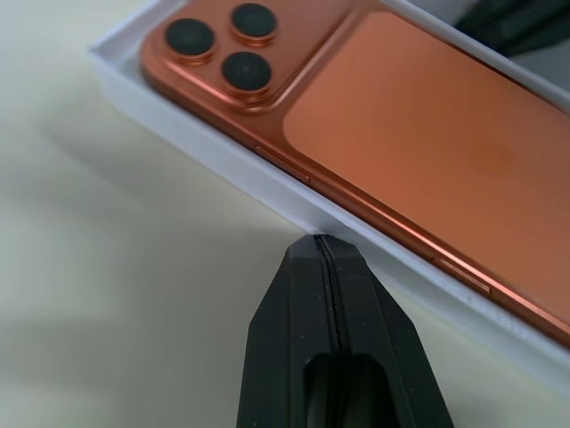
Q: In this picture, how far from the camera is the white box at column 266, row 184? Report lengths in cm.
A: Depth: 9.3 cm.
Q: How much distance separates the camera from the surface at column 347, row 102? Report lengths in cm.
A: 9.5 cm from the camera.
Q: Tell me which of the surface at column 439, row 313 and the surface at column 310, row 291 is more distant from the lens.
A: My answer is the surface at column 439, row 313.
Q: The surface at column 416, row 211 is less than 20 cm from camera, true? True or false?
A: True
Q: Verify: the surface at column 320, row 152 has smaller depth from the camera than the surface at column 559, row 110. True or false?
A: True
Q: Check: the surface at column 132, row 218 nearer than 20 cm to camera? True or false?
A: True
Q: What's the length of the vector from the surface at column 416, row 211 to the white box at column 266, row 184? Report lengths in cm.
A: Approximately 3.9 cm.
